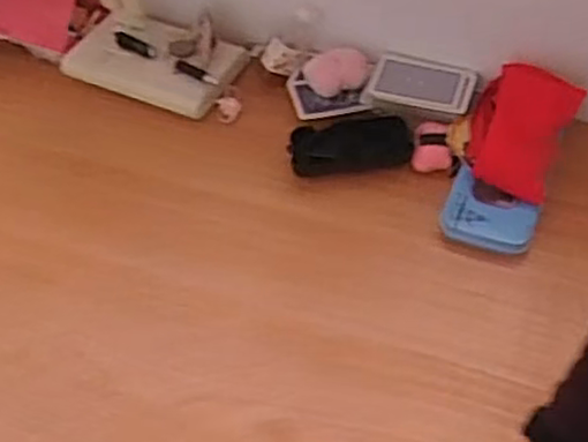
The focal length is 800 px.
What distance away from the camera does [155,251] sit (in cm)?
68.8

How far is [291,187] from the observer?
0.72 meters

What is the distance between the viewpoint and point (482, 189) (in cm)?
67.6

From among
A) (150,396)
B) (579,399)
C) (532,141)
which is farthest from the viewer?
(532,141)

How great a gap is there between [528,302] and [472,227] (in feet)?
0.26

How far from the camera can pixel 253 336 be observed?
0.63m

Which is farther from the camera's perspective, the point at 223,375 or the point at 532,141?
the point at 532,141

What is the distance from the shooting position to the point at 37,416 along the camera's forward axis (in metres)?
0.60

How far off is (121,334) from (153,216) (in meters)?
0.12

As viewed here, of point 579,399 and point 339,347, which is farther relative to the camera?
point 339,347

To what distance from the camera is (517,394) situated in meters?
0.58

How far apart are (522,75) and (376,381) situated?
0.30 m

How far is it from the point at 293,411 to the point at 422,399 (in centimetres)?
9.3

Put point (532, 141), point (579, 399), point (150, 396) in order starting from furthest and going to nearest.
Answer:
point (532, 141)
point (150, 396)
point (579, 399)

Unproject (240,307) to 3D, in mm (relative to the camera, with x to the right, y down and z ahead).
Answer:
(-42, 68, 650)

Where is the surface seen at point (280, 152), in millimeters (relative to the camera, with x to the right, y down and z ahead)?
(-12, -64, 747)

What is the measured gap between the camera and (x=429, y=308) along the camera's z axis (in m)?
0.63

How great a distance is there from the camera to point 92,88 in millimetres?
806

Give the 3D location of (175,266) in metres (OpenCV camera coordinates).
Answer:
(-0.096, 0.036, 0.675)

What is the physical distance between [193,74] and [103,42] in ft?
0.36

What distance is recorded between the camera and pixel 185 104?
784mm

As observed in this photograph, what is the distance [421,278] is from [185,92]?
302 mm

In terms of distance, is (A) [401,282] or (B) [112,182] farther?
(B) [112,182]
